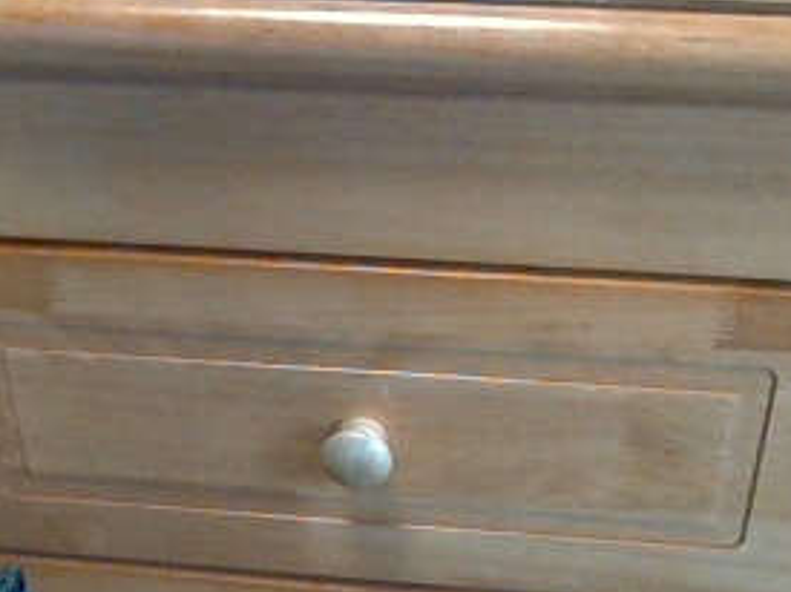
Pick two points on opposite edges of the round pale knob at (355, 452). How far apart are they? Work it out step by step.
Real size: about 2.7 cm
Edges: (345, 421), (368, 489)
Size in pixels = sqrt((368 - 345)^2 + (489 - 421)^2) = 72 px
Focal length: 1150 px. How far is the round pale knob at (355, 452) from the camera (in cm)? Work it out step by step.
Distance from the camera = focal length * real size / size in pixels = 1150 * 2.7 / 72 = 43.1 cm
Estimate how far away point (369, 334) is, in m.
0.402
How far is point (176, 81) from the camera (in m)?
0.355
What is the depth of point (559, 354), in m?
0.397
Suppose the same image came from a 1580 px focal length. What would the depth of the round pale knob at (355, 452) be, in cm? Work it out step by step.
Distance from the camera = focal length * real size / size in pixels = 1580 * 2.7 / 72 = 59.2 cm
